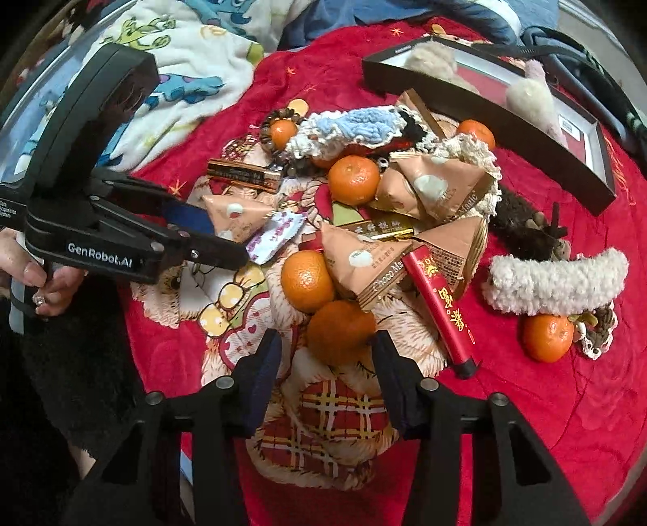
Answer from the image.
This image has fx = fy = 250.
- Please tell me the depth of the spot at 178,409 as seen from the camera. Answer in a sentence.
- Relative to the camera, the spot at 178,409 sits at a depth of 6.2 centimeters.
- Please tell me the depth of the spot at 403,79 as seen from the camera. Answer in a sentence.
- Relative to the camera, the spot at 403,79 sits at a depth of 18.7 centimeters.
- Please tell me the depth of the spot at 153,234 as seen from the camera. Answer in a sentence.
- Relative to the camera, the spot at 153,234 sits at a depth of 10.0 centimeters.
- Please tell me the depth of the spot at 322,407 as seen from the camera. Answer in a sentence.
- Relative to the camera, the spot at 322,407 sits at a depth of 11.0 centimeters.
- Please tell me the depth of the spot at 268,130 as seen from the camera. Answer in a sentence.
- Relative to the camera, the spot at 268,130 sits at a depth of 18.3 centimeters.
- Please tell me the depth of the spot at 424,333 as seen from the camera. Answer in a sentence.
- Relative to the camera, the spot at 424,333 sits at a depth of 11.8 centimeters.
